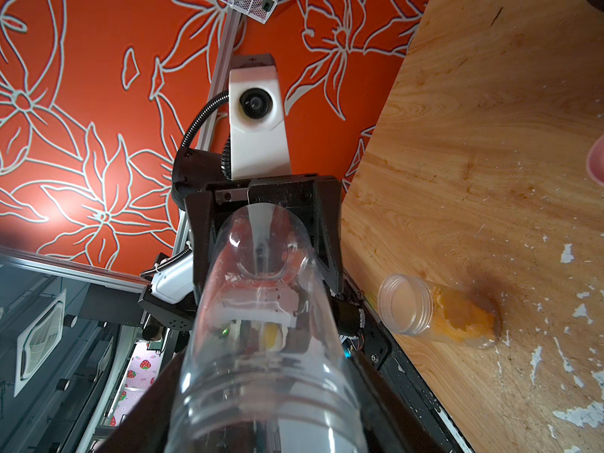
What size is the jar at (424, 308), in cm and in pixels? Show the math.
Actual size ≈ 14.6 cm
Endpoints: (378, 300), (500, 322)
Size in pixels = √((500 − 378)² + (322 − 300)²) = 124 px
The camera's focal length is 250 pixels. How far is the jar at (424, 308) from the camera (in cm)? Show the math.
Depth = focal length × actual size ÷ size in pixels = 250 × 14.6 ÷ 124 = 29.4 cm
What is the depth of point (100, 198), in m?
0.690
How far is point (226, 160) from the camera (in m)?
0.226
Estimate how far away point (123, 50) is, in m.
0.583
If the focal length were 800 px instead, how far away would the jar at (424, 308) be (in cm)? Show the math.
Depth = focal length × actual size ÷ size in pixels = 800 × 14.6 ÷ 124 = 94.2 cm
